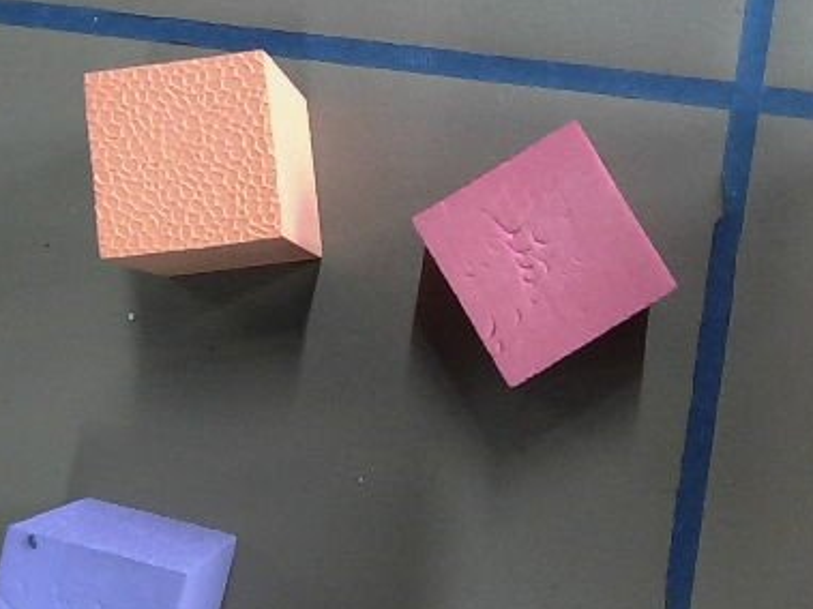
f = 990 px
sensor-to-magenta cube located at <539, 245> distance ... 304 millimetres
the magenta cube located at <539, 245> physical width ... 59 millimetres
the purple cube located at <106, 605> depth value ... 312 millimetres
